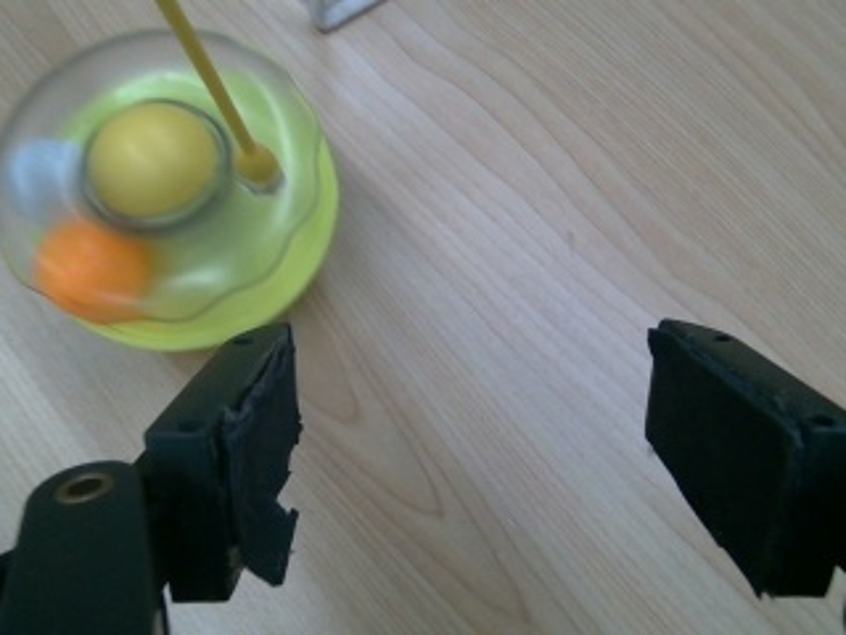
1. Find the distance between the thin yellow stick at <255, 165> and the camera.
It's roughly 15.1 cm from the lens.
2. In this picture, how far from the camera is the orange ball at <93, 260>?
Its depth is about 14.3 cm.
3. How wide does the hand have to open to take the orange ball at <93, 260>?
Roughly 2.8 cm.
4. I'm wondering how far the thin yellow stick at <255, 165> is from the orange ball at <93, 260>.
roughly 4.7 cm
